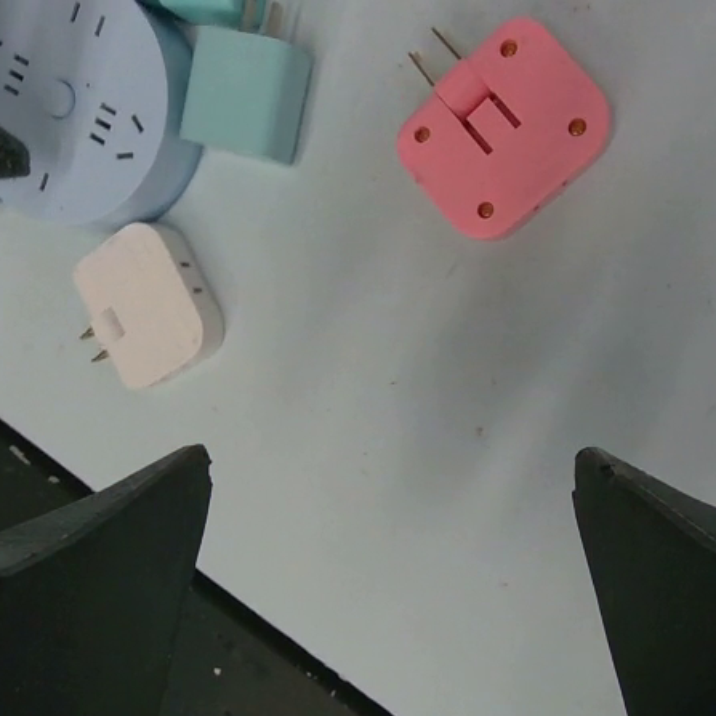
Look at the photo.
**From this camera angle, which side of the pink plug at <513, 124> should you avoid searching to find the white plug at <154, 313>: right or left?**
right

**If the pink plug at <513, 124> were pushed toward the left edge of the photo, would it get horizontally farther from the two-tone teal plug at <250, 79>?**
no

**From the camera's perspective, if the gripper moves sideways to knock the white plug at <154, 313> aside, is the gripper side farthest from the white plug at <154, 313> its left or right?**
right

